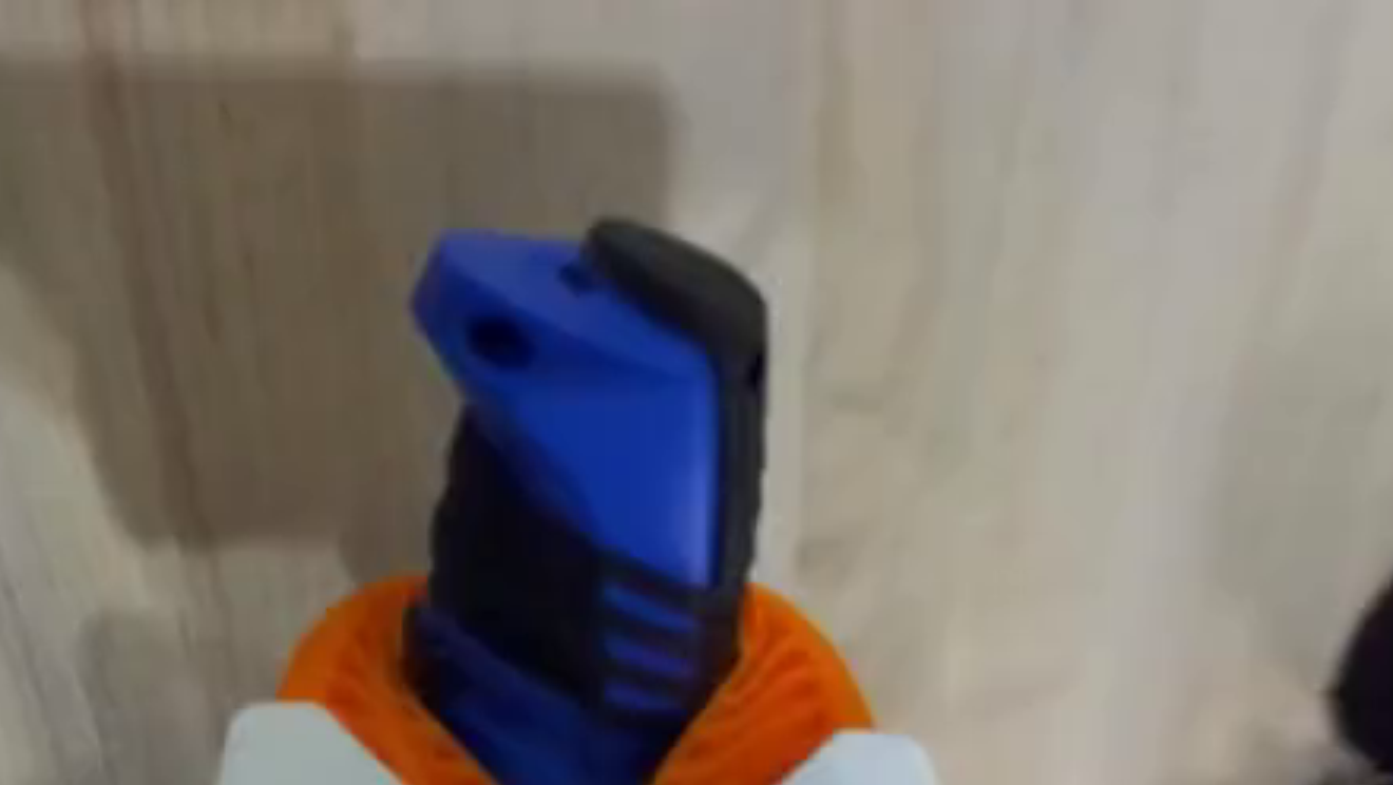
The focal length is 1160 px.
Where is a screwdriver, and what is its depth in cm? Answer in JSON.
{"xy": [593, 476], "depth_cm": 15.3}
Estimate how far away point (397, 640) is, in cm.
17.5
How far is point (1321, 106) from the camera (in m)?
0.275
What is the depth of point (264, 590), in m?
0.234
